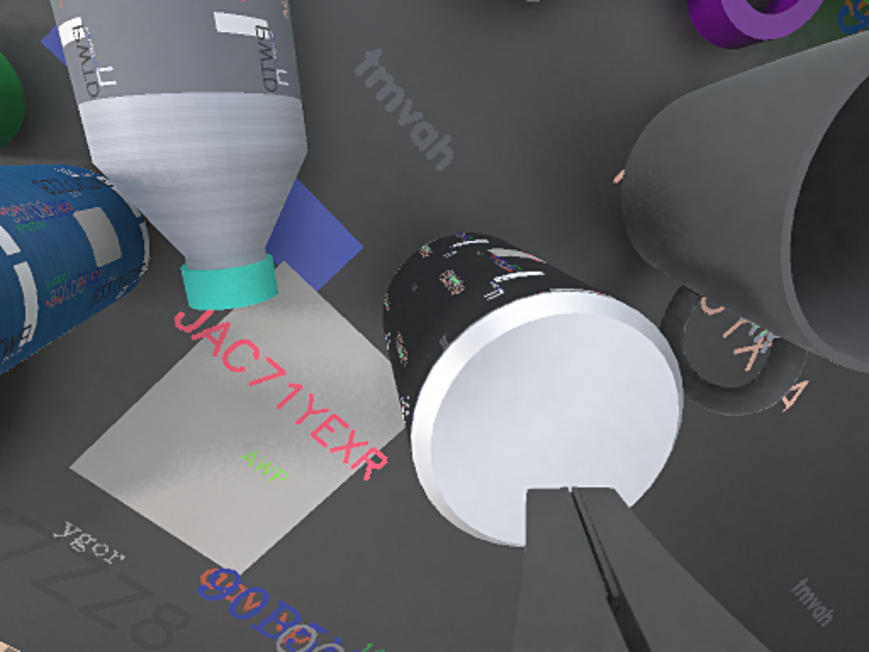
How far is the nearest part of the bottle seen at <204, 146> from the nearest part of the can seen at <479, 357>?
4 centimeters
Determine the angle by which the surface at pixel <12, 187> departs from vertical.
0°
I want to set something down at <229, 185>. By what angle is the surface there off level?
38°
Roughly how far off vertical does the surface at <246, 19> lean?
46°
